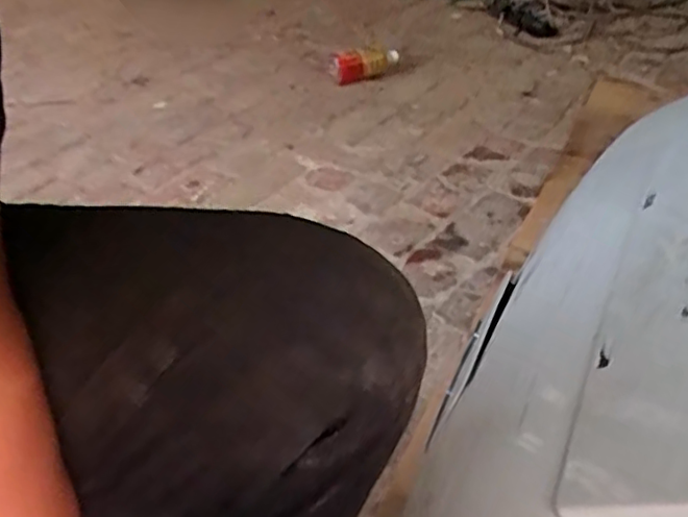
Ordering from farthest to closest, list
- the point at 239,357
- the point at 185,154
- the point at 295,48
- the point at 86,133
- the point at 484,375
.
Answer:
the point at 295,48, the point at 86,133, the point at 185,154, the point at 484,375, the point at 239,357

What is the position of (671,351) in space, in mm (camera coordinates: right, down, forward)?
(221, 63, 449)

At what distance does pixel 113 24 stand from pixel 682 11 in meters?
1.878

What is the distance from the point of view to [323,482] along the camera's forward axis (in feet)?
1.225

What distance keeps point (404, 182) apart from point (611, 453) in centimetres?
104.8

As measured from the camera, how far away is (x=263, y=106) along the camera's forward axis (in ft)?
5.575

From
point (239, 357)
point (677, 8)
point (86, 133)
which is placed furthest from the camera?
point (677, 8)

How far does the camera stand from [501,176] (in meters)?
1.416

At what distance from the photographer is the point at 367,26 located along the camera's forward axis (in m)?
2.067

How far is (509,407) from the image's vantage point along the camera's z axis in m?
0.527

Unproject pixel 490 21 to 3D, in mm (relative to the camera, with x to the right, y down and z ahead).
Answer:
(466, -755, 2117)

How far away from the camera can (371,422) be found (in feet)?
1.128

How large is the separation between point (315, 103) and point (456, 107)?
0.358 metres

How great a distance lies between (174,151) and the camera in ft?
4.985

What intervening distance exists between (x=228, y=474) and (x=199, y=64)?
184.7cm

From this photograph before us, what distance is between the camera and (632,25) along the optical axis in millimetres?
2026

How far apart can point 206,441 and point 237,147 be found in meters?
1.301

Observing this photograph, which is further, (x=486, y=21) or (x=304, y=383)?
(x=486, y=21)

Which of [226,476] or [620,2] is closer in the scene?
[226,476]

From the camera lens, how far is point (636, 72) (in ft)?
6.135

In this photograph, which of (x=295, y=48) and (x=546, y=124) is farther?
(x=295, y=48)

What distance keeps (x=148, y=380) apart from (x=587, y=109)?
162.8 centimetres

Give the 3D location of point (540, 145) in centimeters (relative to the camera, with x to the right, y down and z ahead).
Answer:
(43.5, -25.0, 147.1)
